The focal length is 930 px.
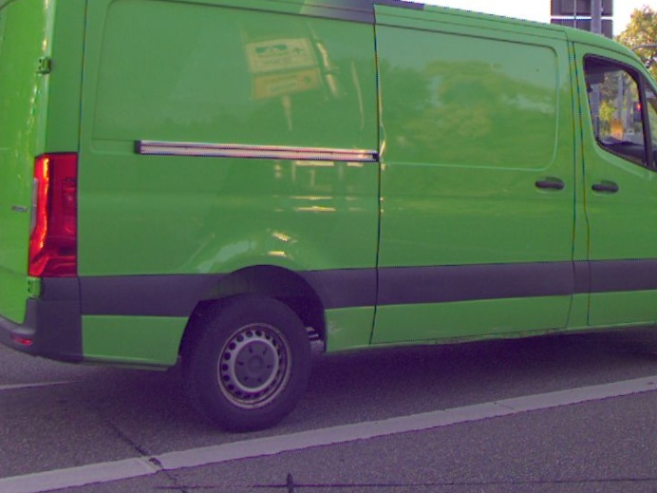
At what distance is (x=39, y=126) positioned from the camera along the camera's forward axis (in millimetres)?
4423

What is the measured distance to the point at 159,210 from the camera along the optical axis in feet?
15.4

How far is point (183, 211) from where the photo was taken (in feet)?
15.6

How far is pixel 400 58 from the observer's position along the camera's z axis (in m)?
5.39

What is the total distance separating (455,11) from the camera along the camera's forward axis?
5617mm

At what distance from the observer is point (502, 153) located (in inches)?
229

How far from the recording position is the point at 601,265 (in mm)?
6142

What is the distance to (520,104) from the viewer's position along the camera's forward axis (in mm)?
5844

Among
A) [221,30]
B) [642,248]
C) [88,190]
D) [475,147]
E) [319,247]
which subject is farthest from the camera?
[642,248]

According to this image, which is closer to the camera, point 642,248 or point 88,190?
point 88,190

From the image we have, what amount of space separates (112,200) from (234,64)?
940 millimetres

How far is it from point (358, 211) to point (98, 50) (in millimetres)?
1663

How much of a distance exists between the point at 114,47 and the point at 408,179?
1830 mm

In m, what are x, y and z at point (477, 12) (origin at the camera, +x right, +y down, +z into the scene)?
(0.93, -1.39, 5.69)

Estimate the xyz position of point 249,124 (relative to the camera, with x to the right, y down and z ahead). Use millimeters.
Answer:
(-421, -620, 4936)

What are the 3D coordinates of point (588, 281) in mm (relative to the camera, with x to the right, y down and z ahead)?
(1705, 218, 6146)

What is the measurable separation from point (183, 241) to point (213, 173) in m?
0.37

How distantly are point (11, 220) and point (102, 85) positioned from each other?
2.56ft

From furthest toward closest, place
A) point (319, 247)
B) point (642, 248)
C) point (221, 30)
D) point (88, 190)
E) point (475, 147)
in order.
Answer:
point (642, 248)
point (475, 147)
point (319, 247)
point (221, 30)
point (88, 190)

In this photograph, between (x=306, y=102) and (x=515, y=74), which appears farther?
(x=515, y=74)

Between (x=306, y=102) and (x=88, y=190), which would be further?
(x=306, y=102)

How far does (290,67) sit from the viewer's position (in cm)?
505

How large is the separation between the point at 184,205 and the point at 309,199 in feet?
2.37
